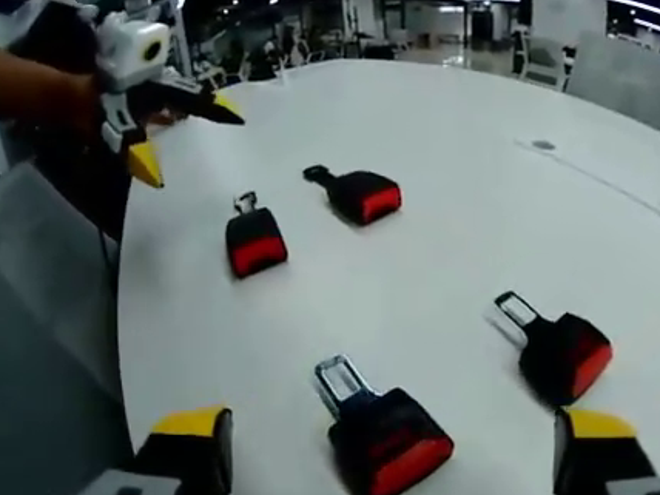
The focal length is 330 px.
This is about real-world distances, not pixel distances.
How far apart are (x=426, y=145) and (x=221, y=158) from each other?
1.144ft

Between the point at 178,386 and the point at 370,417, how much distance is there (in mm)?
142

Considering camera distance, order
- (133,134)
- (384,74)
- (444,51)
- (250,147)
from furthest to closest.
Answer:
(444,51), (384,74), (250,147), (133,134)

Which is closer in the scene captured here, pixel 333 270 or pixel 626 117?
pixel 333 270

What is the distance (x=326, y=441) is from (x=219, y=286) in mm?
167

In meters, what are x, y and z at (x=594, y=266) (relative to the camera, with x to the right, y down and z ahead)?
(0.225, 0.012, 0.212)

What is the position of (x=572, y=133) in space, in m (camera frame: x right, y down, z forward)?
(0.446, -0.230, 0.461)

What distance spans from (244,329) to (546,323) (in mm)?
207

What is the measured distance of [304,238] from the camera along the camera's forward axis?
1.004 feet

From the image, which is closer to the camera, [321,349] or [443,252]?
[321,349]

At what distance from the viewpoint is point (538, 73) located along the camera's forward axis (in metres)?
2.245

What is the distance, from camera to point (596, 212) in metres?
0.269

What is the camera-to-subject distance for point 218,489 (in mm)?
75

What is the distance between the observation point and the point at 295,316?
232 millimetres

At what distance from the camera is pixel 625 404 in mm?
118

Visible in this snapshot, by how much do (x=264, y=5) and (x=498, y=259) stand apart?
6724mm

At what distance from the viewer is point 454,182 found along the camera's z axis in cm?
34.7

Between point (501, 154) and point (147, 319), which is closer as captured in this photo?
point (147, 319)

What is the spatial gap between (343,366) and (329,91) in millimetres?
863

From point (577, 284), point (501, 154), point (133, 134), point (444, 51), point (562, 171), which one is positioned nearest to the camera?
point (577, 284)

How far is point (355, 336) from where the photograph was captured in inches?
8.19

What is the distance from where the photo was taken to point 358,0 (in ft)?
16.361

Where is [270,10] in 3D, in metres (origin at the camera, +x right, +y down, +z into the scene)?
(-1.327, -4.529, 4.951)
